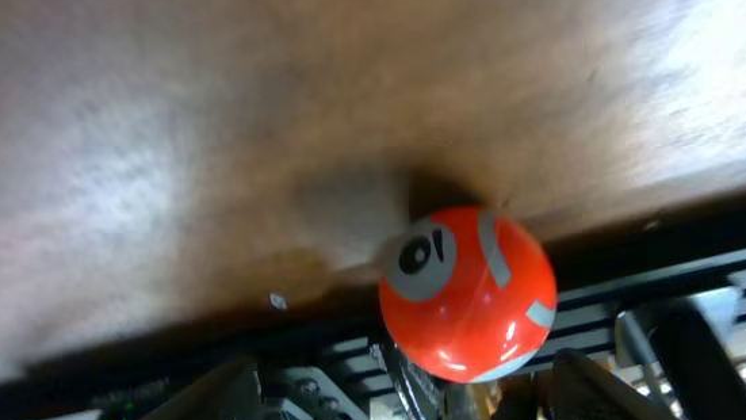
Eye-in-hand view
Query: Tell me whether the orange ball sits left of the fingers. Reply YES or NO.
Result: NO
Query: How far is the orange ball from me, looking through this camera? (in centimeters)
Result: approx. 12.4cm
